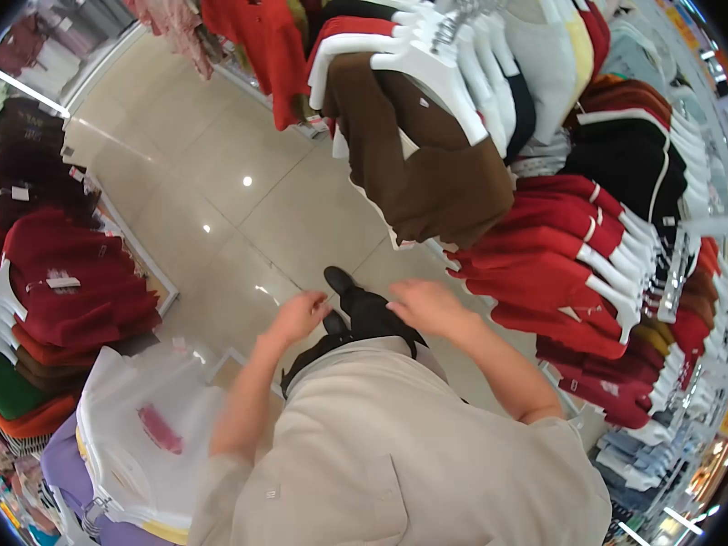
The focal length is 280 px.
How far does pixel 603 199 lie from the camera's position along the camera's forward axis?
1.234 ft

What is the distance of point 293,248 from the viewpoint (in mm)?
1440

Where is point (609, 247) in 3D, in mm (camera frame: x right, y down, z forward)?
(452, -46, 365)

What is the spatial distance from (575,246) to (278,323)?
543mm

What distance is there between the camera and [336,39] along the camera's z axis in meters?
0.353

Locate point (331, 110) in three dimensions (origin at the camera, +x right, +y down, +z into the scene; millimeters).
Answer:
(-71, -356, 540)

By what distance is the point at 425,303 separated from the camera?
417 millimetres

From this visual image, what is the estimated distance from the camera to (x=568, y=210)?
0.371 metres

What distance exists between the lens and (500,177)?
332 mm

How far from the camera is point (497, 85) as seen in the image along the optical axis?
0.359 meters

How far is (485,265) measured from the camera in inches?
24.31

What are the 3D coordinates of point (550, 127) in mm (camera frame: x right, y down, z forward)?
(363, -282, 399)

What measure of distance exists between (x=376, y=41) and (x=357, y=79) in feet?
0.285

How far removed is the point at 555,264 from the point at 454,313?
238mm

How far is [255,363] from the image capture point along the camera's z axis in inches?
15.12
